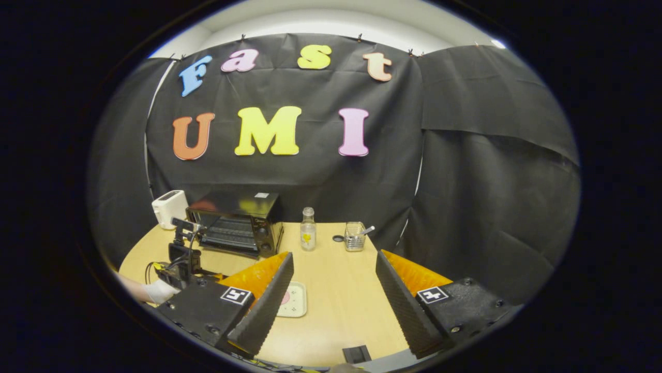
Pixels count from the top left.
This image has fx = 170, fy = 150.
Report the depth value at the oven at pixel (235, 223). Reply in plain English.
The oven at pixel (235, 223) sits about 59.3cm away.

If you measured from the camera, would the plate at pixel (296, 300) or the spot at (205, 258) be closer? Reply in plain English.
That's the plate at pixel (296, 300).

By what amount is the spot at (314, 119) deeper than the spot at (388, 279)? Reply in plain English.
Around 65.2cm, I think.

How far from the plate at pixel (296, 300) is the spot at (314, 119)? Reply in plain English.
Somewhere around 84.9cm.

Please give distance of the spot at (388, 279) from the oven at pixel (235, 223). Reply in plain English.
Best guess: 66.6cm.

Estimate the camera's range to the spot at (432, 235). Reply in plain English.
Roughly 72.0cm from the viewpoint.

